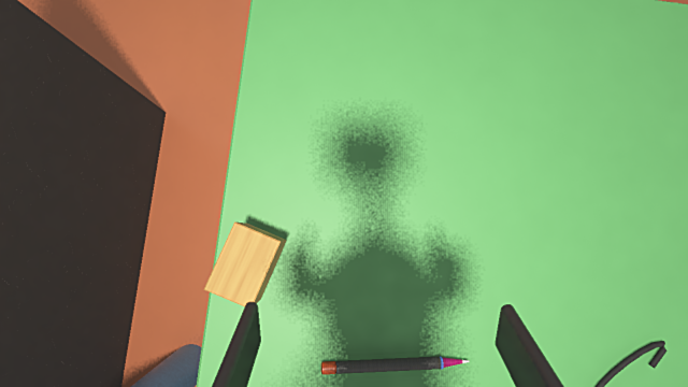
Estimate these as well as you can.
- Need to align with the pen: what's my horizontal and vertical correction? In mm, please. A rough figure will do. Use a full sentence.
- In the wrist camera view, aligning the jaws with the pen takes a move of 22 mm to the right and 147 mm down.
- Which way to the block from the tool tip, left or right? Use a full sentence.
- To center on the block, the arm must translate left.
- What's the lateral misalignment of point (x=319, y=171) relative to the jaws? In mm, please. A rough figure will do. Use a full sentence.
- Measured left/right from the fingertips, point (x=319, y=171) sits 36 mm to the left.
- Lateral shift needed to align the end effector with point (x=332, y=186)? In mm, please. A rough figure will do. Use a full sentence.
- Seen from the wrist camera, point (x=332, y=186) is offset from the fingertips by 25 mm to the left.
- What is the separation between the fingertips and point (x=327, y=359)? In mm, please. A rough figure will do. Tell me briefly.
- Straight-line range from the fingertips to point (x=327, y=359): 205 mm.
